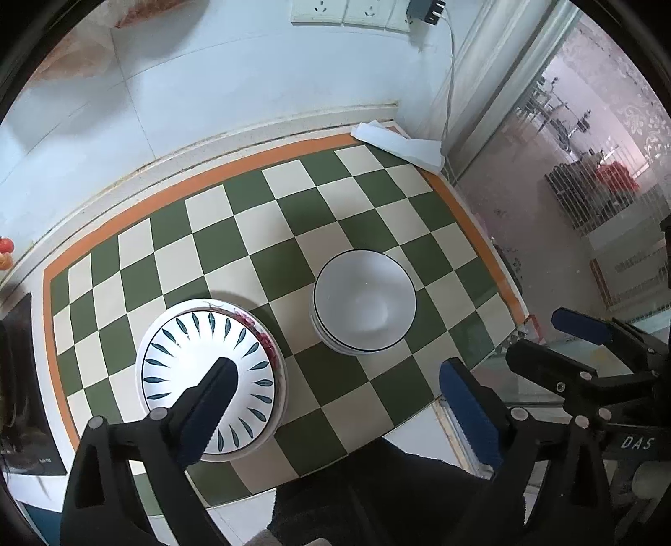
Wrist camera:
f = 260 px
In the real scene, pixel <194, 324> and pixel <502, 339> are separated by 0.494 m, point to point.
The distance between the lens and pixel <362, 118> is 0.493 m.
Of the two, pixel <151, 390> and pixel <310, 153>, the one nearest the camera is pixel <151, 390>.
From the lens, pixel <502, 339> is about 0.389 m away.
Ranking pixel <194, 324> and pixel <238, 113> by depth, the farther comes out as pixel <238, 113>.
Pixel <191, 473> sits 0.243 m from the camera.
